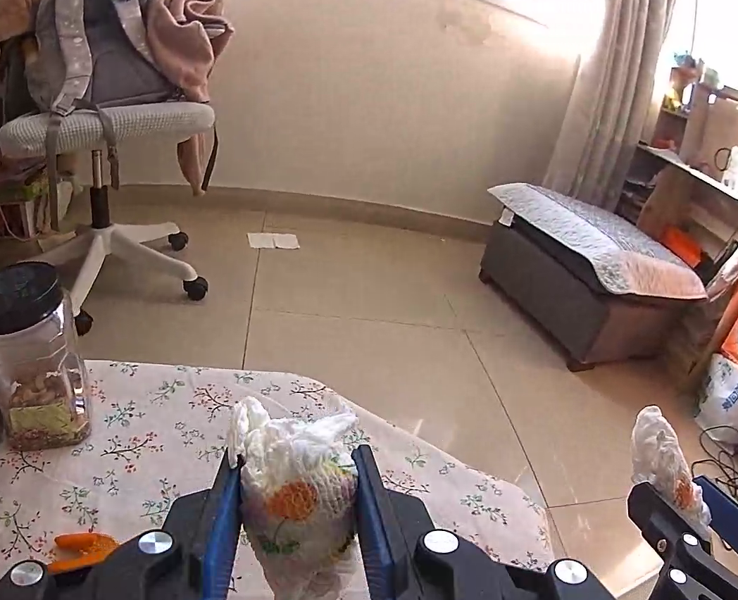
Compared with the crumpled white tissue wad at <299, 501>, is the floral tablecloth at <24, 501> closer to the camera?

No

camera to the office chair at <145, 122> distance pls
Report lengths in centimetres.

Approx. 73 cm

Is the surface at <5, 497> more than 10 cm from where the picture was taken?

Yes

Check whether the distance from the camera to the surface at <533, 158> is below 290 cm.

Yes

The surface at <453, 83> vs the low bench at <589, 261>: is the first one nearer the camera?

No

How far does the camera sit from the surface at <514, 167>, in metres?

Approx. 1.78 m

